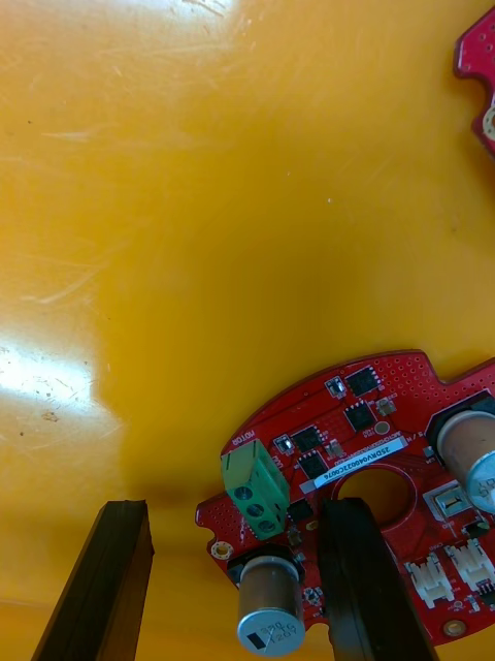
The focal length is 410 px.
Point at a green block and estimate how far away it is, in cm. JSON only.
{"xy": [254, 489], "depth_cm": 9.1}
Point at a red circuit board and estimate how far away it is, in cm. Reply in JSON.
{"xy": [351, 453], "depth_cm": 9.8}
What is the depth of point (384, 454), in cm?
9.8
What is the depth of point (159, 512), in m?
0.11
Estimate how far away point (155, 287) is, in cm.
8.5
